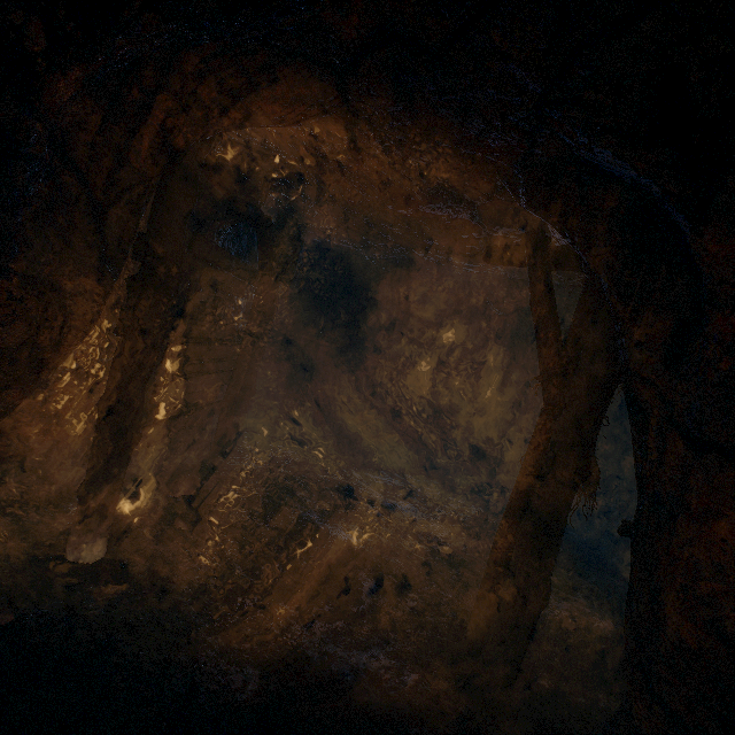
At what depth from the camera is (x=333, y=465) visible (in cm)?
766

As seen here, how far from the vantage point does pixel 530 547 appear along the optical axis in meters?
3.36

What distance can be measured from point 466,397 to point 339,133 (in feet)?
20.3

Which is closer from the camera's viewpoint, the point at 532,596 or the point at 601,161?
the point at 601,161

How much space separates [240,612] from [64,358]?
2869 millimetres

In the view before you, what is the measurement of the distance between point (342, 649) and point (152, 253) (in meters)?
3.99

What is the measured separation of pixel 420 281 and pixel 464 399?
2.83 metres

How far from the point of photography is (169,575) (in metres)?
3.68

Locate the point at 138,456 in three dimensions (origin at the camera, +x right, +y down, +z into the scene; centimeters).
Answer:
(-314, 122, 503)

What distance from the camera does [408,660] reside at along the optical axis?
3.45 metres

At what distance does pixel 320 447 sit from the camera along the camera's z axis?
323 inches

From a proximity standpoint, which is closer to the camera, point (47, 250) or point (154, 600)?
point (47, 250)

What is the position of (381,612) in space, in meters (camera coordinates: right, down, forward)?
(0.16, 2.66, 3.98)

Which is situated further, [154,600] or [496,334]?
[496,334]

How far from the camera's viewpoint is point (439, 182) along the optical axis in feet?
12.9

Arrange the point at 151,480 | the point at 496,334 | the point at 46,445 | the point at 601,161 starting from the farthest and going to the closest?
the point at 496,334 → the point at 151,480 → the point at 46,445 → the point at 601,161

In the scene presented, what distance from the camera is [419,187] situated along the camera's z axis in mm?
4066

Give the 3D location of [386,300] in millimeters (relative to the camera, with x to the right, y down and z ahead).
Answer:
(418, -1482, 8109)

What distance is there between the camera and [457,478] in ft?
28.9

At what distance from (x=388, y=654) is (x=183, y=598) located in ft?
6.56

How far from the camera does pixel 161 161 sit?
3.12m

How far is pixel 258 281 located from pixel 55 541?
439cm

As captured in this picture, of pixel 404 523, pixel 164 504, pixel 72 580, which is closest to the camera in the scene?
pixel 72 580
